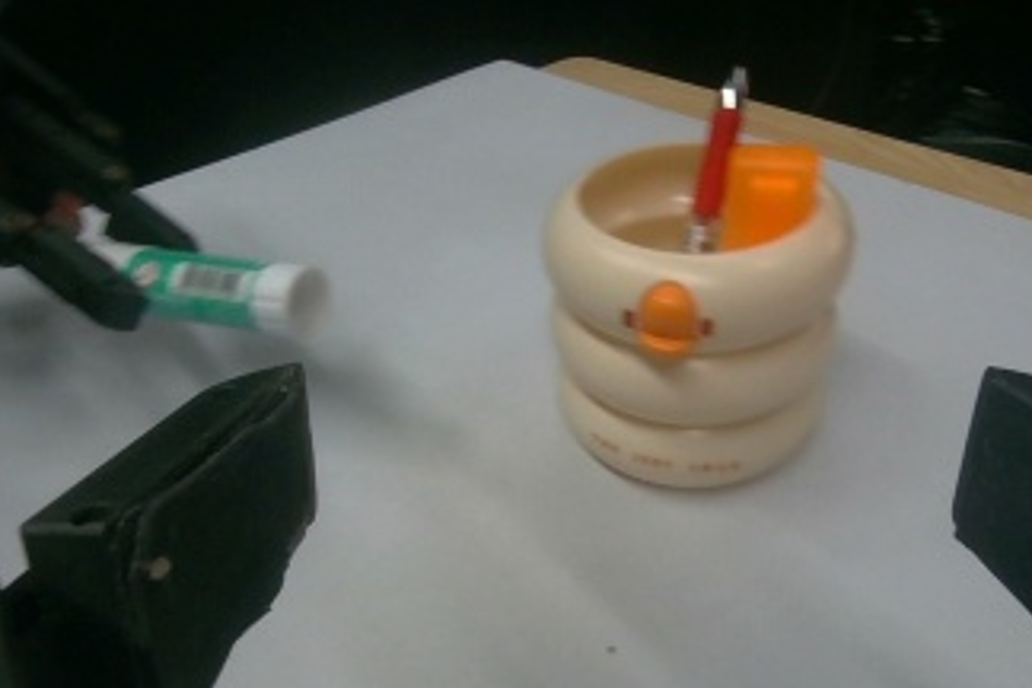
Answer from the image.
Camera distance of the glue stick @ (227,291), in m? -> About 0.235 m.
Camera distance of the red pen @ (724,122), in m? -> About 0.243 m.
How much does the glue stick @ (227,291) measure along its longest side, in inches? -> Looks like 2.7 in.
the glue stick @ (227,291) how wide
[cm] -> Maybe 2.2 cm.
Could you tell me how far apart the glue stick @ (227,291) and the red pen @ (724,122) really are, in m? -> I'd say 0.181 m.
